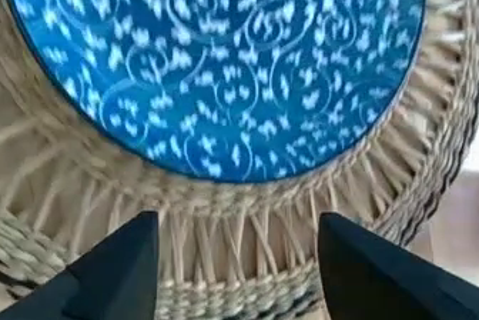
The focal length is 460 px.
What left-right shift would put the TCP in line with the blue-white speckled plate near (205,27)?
Left 11 mm
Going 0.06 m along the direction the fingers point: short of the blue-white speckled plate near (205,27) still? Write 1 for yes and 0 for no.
1
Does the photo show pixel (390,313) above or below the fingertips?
Below
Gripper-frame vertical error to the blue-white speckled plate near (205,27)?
Up 36 mm
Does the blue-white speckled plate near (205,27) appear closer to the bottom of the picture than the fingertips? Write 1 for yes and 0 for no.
0
